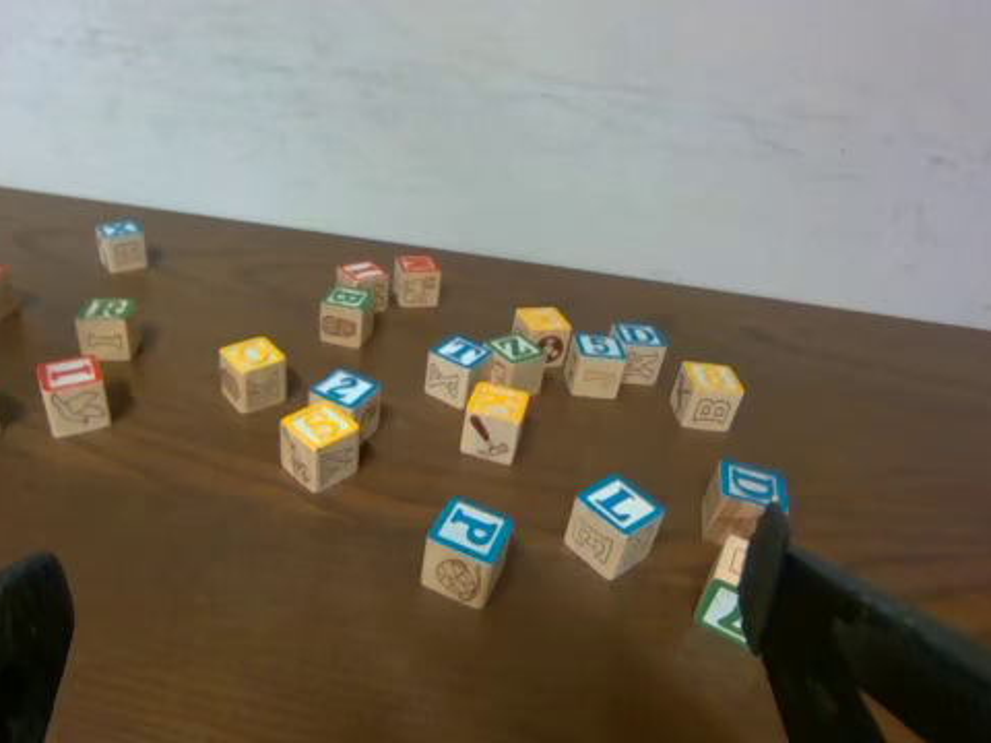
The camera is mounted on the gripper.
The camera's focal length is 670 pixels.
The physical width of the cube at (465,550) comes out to 0.03 metres.
